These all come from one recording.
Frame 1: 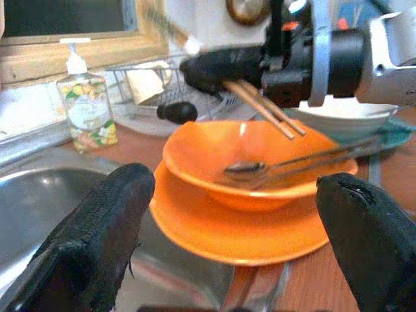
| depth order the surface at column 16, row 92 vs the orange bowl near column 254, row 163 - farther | the surface at column 16, row 92 |
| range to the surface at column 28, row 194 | 399 mm |
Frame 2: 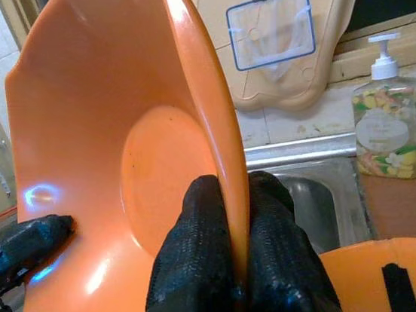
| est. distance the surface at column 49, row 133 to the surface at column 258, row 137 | 438 mm |
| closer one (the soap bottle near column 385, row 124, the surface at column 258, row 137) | the soap bottle near column 385, row 124 |
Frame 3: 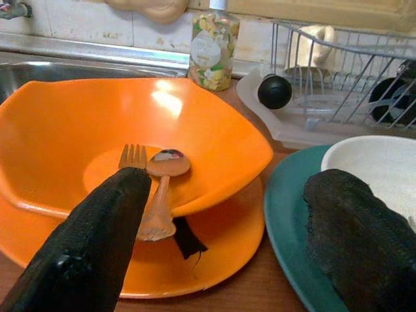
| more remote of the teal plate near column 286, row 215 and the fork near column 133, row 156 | the fork |
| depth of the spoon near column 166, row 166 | 233 mm |
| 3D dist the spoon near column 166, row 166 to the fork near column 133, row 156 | 39 mm |
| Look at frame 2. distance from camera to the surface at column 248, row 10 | 477 mm |
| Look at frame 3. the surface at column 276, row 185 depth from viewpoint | 209 mm |
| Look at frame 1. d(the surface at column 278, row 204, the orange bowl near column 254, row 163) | 100 mm |
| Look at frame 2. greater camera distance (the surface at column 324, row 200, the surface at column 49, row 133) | the surface at column 324, row 200 |
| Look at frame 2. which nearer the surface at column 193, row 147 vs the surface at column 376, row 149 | the surface at column 193, row 147 |
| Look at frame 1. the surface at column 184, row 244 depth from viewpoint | 207 mm |
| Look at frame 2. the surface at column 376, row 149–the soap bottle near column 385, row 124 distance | 38 mm |
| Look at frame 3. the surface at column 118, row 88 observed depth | 269 mm |
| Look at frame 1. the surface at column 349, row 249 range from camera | 78 mm |
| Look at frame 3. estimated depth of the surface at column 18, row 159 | 164 mm |
